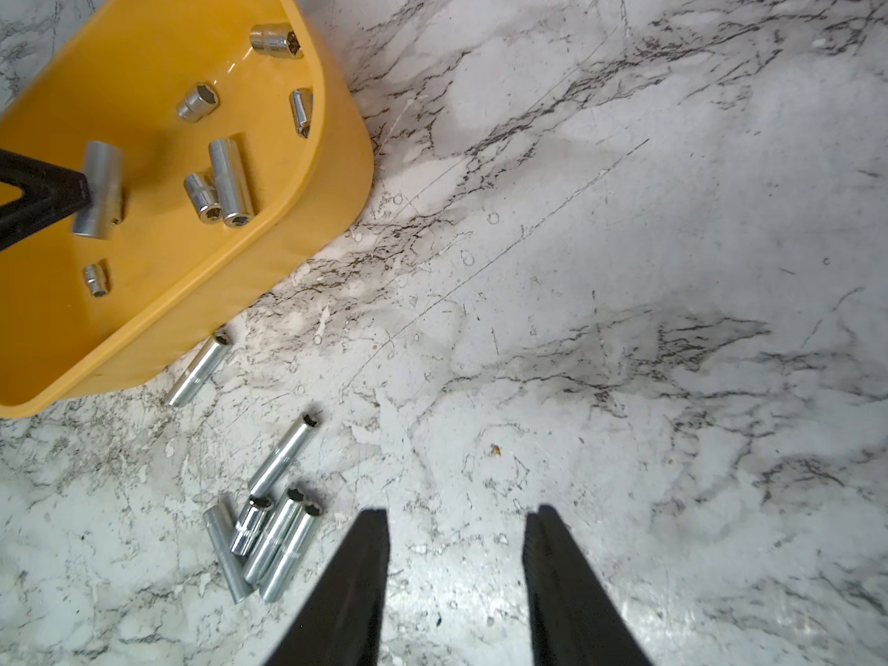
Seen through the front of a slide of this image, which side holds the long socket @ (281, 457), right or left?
left
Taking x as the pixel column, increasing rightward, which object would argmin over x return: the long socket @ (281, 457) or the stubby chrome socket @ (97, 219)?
the stubby chrome socket
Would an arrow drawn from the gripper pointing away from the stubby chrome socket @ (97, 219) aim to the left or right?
right
